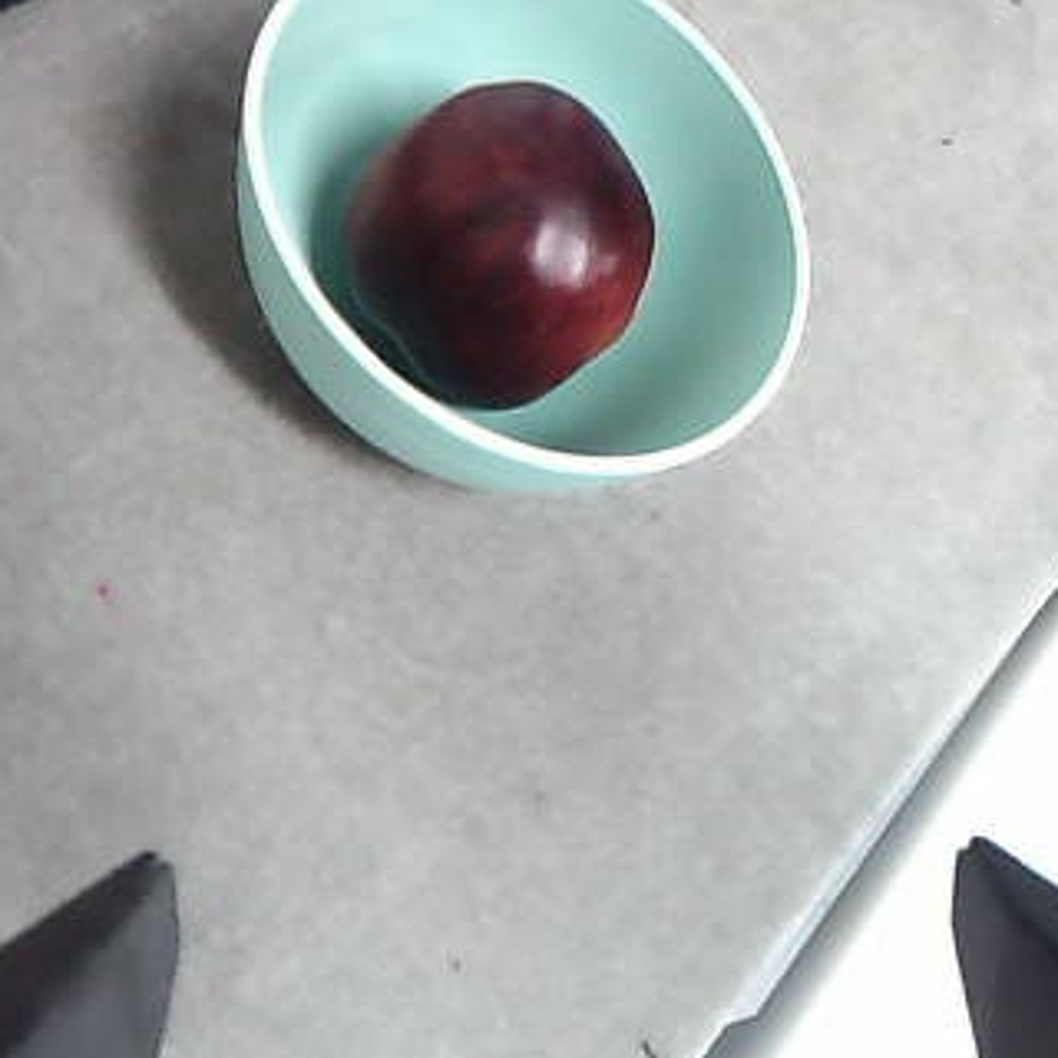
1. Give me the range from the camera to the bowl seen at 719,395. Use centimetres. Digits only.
30.7
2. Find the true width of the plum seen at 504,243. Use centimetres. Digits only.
5.9
